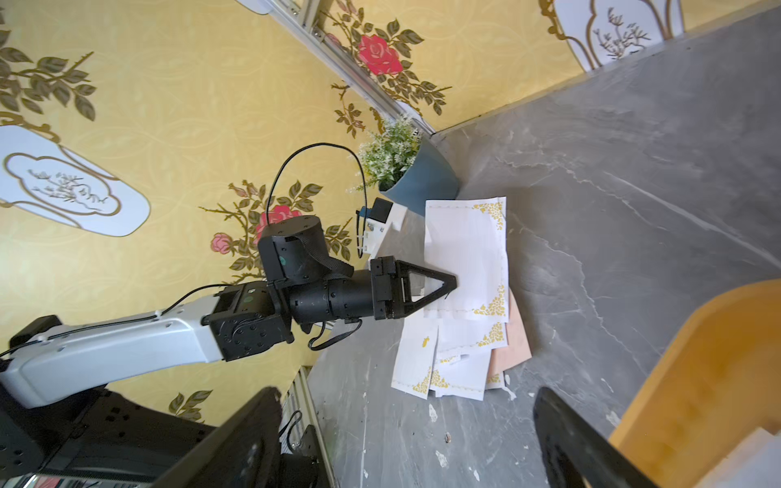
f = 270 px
If the gripper moves right, does it get farther from the stationery paper at (x=465, y=248)? Answer yes or no. -> no
On which side of the gripper's jaws does the potted plant at (x=413, y=175) appear in the photo, left or right? -> right
In comparison to the potted plant at (x=413, y=175), how is the stationery paper at (x=465, y=248) placed relative to the camera: closer or farther? -> closer
